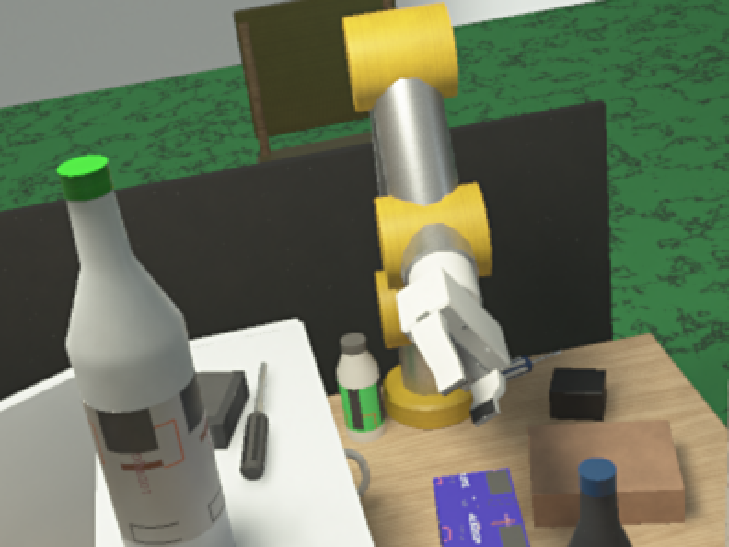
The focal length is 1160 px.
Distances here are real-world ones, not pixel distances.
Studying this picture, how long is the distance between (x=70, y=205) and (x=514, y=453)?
2.574 feet

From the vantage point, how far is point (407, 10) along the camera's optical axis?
114.4cm

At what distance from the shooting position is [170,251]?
5.122ft

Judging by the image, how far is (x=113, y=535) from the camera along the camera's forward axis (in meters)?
0.849

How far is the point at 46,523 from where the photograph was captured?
1.092 m

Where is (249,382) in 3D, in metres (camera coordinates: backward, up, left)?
(-1.015, -0.096, 0.102)

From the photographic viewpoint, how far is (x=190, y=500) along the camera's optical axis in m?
0.759

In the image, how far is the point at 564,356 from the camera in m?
1.512

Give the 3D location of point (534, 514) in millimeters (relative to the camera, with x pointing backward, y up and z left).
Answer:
(-1214, -253, -178)

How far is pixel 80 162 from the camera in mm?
686

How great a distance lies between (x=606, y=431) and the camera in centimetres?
128.2

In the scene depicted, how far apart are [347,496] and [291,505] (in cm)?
4.2
